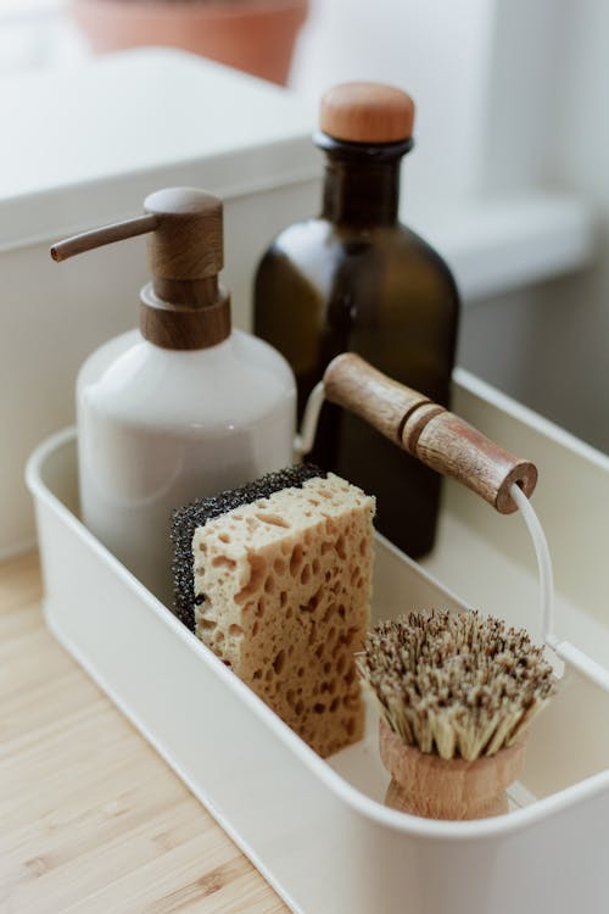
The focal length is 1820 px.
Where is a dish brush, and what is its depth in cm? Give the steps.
Position in the image: (454, 709)
Edges: (452, 614), (454, 817)
Size in pixels = sqrt((454 - 452)^2 + (817 - 614)^2) = 203 px
Real size ≈ 6.7 cm
Depth = focal length * real size / size in pixels = 1820 * 6.7 / 203 = 60.1 cm
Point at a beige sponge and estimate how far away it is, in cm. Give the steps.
Position in the image: (292, 601)
Edges: (278, 491), (312, 747)
Size in pixels = sqrt((312 - 278)^2 + (747 - 491)^2) = 258 px
Real size ≈ 9.4 cm
Depth = focal length * real size / size in pixels = 1820 * 9.4 / 258 = 66.3 cm
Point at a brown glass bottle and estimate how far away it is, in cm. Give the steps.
Position in the image: (364, 311)
Edges: (339, 88), (397, 545)
Size in pixels = sqrt((397 - 339)^2 + (545 - 88)^2) = 461 px
Real size ≈ 19.5 cm
Depth = focal length * real size / size in pixels = 1820 * 19.5 / 461 = 77.0 cm
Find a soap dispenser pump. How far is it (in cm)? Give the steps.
Position in the image: (176, 393)
Edges: (157, 594), (194, 191)
Size in pixels = sqrt((194 - 157)^2 + (594 - 191)^2) = 405 px
Real size ≈ 15.6 cm
Depth = focal length * real size / size in pixels = 1820 * 15.6 / 405 = 70.1 cm
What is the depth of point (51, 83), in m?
0.910
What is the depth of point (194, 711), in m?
0.672
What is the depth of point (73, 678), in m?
0.759
